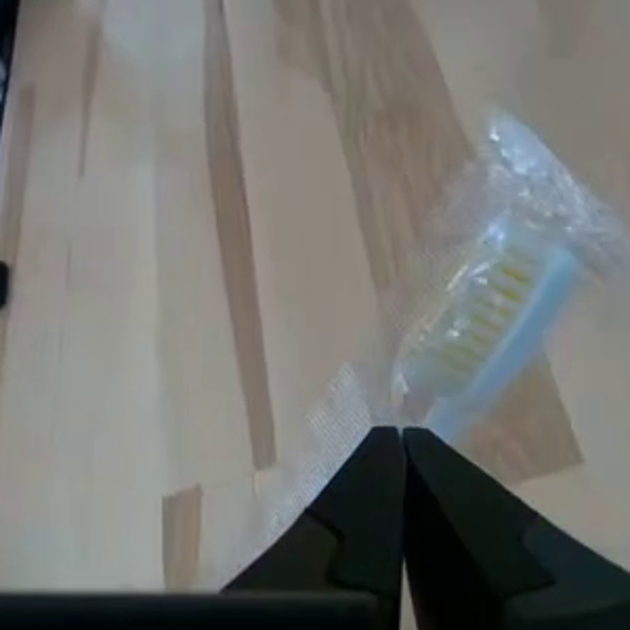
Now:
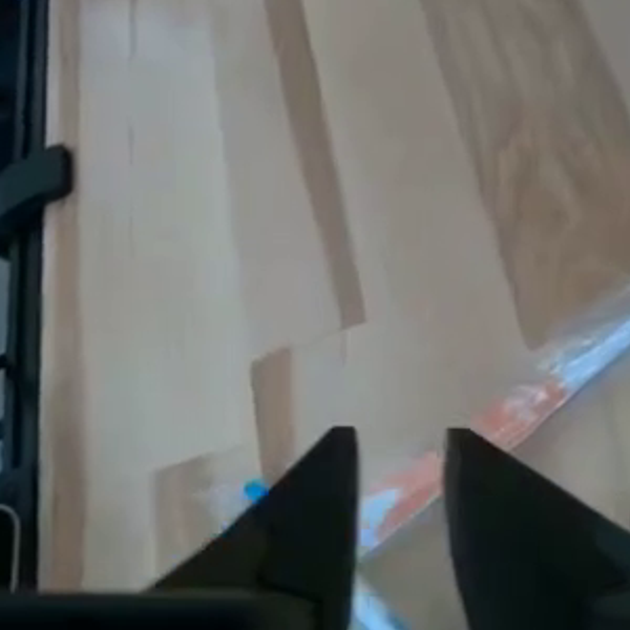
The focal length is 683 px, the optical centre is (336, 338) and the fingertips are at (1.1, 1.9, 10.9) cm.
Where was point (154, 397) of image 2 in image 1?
[64, 524]
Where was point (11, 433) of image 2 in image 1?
out of view
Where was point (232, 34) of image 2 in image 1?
[173, 164]
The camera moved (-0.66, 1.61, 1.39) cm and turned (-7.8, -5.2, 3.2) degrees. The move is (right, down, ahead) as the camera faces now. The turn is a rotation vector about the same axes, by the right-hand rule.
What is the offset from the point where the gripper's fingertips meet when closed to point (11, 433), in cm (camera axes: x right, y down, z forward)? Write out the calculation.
Same point in image 1: out of view, so can't triangulate
Depth: about 26.9 cm
Right of the camera = (x - centre x) * depth / focal length = (11 - 336) * 26.9 / 683 = -12.8 cm
Down from the camera = (y - centre y) * depth / focal length = (433 - 338) * 26.9 / 683 = 3.7 cm
Offset = (right, down, depth) - fingertips = (-12.8, 3.7, 26.9) - (1.1, 1.9, 10.9) = (-13.9, 1.8, 16.0) cm
Between the fingers? no
